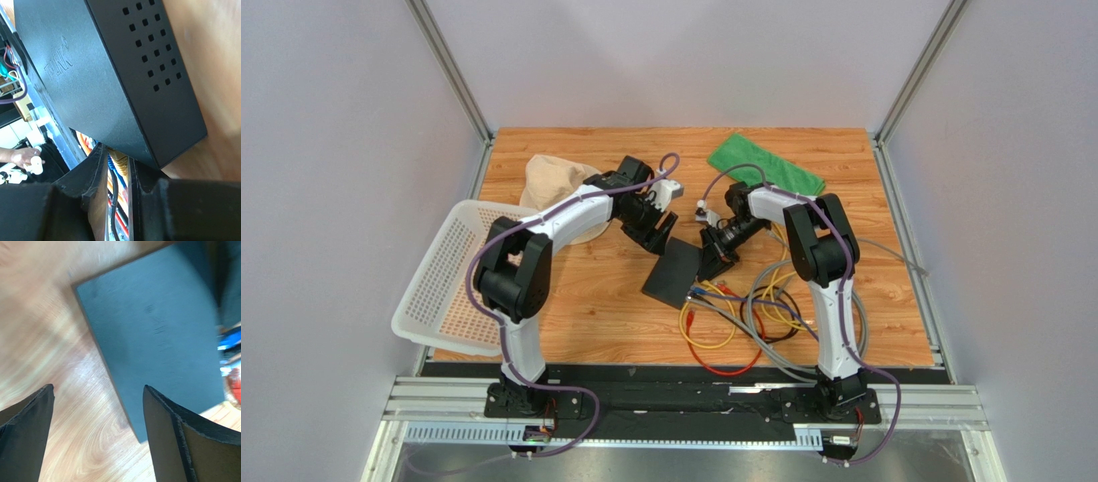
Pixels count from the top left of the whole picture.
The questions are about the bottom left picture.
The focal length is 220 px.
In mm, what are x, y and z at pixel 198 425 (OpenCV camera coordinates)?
(29, 24, 85)

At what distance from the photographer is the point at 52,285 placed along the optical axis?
0.161 m

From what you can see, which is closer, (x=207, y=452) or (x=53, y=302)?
(x=207, y=452)

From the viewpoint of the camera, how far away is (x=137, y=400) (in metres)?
0.197

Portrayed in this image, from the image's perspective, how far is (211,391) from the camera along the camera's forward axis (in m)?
0.219

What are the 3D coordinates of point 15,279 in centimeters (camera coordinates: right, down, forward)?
(-7.7, -6.0, 15.1)

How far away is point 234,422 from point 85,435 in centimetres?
19.5

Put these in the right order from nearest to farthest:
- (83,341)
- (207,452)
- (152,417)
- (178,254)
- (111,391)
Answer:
(207,452) → (152,417) → (178,254) → (83,341) → (111,391)

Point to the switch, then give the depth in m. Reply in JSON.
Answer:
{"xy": [153, 336], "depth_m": 0.177}

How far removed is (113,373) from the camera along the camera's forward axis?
18.0cm

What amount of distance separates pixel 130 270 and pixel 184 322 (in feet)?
0.202

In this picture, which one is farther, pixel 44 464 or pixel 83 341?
pixel 44 464

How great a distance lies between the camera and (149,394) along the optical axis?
0.438ft

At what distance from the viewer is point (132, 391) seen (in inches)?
7.54

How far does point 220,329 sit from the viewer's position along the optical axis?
0.658 ft

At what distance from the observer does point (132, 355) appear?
0.585 ft

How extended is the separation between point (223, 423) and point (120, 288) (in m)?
0.225

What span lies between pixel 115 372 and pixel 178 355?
0.185 feet
